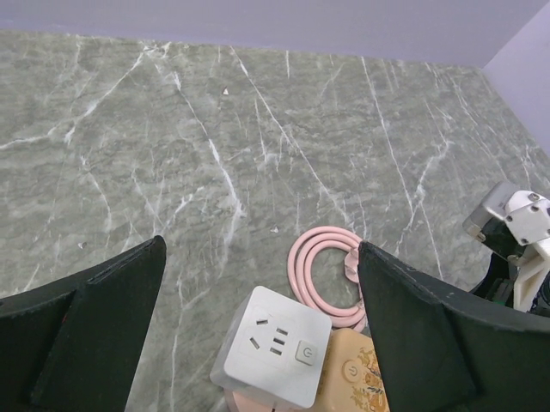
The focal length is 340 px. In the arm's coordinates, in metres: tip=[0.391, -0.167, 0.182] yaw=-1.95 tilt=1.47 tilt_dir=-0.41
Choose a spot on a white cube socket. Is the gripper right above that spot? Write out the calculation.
White cube socket: at (275, 344)
Where the gripper would land: (202, 332)
Error right in the image ≈ 0.035 m
Error up in the image ≈ -0.024 m
Image right, in the arm's axes = (cos(yaw), sin(yaw)) = (cos(-1.95), sin(-1.95)) = (-0.370, -0.929)
Image up, in the arm's axes = (-sin(yaw), cos(yaw)) = (0.929, -0.370)
Move = error right × image right + error up × image up = 0.035 × (-0.370, -0.929) + (-0.024) × (0.929, -0.370) = (-0.035, -0.024) m
Goal = tip + move = (0.391, -0.167) + (-0.035, -0.024) = (0.356, -0.191) m
Length of the move = √((-0.035)² + (-0.024)²) = 0.042 m
Lined up (within 0.02 m)? 0.042 ≥ 0.02, so no
